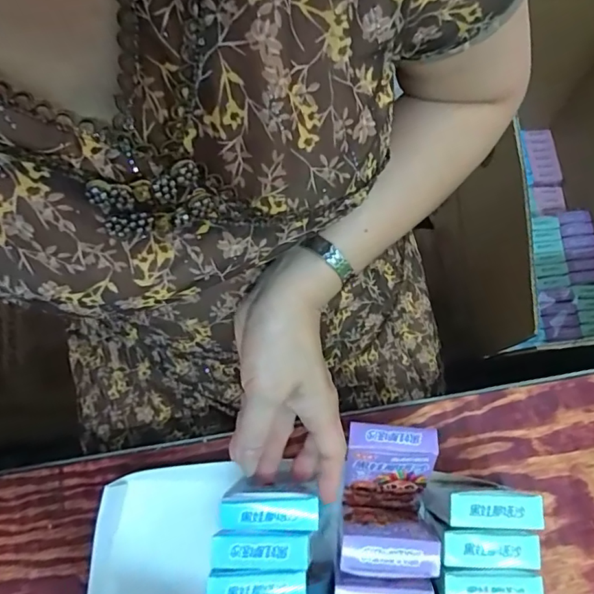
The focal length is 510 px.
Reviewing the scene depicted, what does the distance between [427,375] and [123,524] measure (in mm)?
308

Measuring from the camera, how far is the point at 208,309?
40.0 centimetres

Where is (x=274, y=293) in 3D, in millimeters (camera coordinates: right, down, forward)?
(-13, -3, 329)

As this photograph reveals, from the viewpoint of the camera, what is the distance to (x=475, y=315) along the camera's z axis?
67.1cm

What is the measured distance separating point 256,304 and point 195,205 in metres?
0.11

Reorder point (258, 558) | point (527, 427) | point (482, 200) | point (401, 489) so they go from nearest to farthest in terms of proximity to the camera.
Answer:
point (258, 558) → point (401, 489) → point (527, 427) → point (482, 200)

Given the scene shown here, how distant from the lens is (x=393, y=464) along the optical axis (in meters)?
0.38

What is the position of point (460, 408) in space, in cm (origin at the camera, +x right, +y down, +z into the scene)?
(15.3, 10.3, 46.1)

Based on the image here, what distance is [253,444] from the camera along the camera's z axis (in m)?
0.33

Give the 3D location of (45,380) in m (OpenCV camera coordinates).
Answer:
(-0.430, 0.141, 0.949)

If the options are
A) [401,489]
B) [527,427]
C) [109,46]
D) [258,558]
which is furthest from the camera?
[527,427]

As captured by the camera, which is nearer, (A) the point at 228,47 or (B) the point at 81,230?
(A) the point at 228,47

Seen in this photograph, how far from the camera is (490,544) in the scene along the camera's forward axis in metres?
0.34

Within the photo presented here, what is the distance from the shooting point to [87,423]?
1.791ft

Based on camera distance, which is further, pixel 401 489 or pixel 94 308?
pixel 401 489

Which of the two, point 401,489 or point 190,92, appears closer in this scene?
point 190,92

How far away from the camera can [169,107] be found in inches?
8.37

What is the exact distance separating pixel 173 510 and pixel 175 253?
0.949 feet

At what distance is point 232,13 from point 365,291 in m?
0.30

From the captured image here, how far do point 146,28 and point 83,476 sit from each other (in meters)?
0.40

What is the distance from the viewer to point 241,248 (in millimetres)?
269

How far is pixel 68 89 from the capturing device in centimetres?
21.0

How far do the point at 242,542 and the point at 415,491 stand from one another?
5.46 inches
